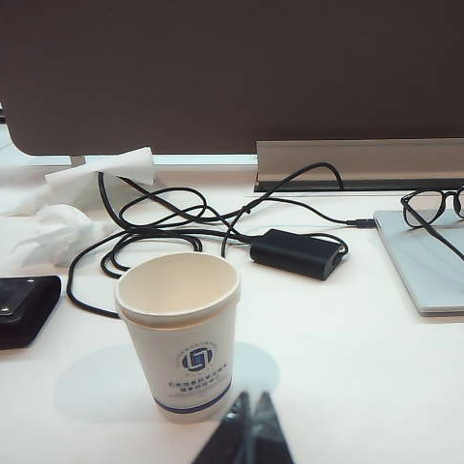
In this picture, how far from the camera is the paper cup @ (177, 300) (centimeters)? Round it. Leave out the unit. 31
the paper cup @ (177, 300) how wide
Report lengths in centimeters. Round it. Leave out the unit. 6
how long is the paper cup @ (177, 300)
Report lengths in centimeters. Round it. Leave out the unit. 10
